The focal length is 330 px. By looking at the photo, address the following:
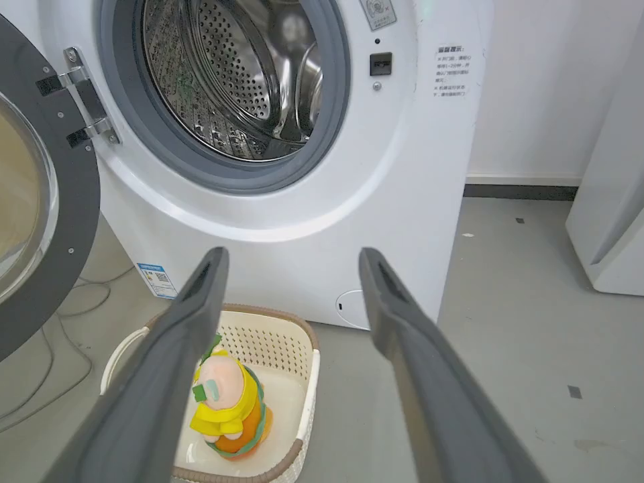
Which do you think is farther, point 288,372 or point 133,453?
point 288,372

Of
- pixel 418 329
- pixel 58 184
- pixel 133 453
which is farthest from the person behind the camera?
pixel 58 184

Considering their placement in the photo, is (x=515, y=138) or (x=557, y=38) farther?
(x=515, y=138)

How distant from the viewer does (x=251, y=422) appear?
0.471 m

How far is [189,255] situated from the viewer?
1.991ft

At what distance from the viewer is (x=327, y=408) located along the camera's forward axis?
0.557m

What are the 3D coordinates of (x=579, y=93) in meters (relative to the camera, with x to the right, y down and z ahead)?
(0.564, -0.326, 0.761)

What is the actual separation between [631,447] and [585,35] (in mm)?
745

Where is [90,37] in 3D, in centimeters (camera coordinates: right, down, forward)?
(-30.7, -27.2, 39.6)

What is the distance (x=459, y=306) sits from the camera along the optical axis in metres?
0.699

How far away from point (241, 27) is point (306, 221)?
0.483 m

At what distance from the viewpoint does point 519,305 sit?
68.8 centimetres

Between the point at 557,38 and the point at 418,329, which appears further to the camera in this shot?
the point at 557,38

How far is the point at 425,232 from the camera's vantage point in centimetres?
45.8

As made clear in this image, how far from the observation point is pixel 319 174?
45.5 cm

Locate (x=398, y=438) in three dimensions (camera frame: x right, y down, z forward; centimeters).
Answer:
(11.6, 30.1, 51.7)

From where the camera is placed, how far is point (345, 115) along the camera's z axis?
1.309 feet

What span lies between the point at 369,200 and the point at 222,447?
0.408 meters

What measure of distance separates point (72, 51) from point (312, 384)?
1.811 ft

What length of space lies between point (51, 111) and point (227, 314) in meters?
0.389

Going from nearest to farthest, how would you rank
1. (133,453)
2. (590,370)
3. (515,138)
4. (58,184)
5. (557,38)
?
(133,453) → (58,184) → (590,370) → (557,38) → (515,138)

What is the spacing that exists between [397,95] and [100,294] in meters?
0.866

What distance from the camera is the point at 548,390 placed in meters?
0.559
